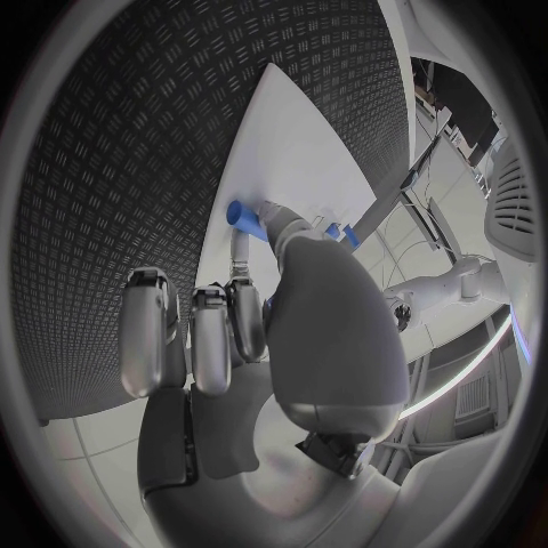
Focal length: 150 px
Question: Find the distance between point (209, 144) and the camera.
Answer: 6.3 cm.

Question: Find the distance between point (215, 258) and the camera.
Answer: 12.7 cm.

Question: Find the distance between point (186, 236) and the camera.
Answer: 9.7 cm.

Question: Find the distance between point (171, 184) and the camera.
Answer: 6.5 cm.

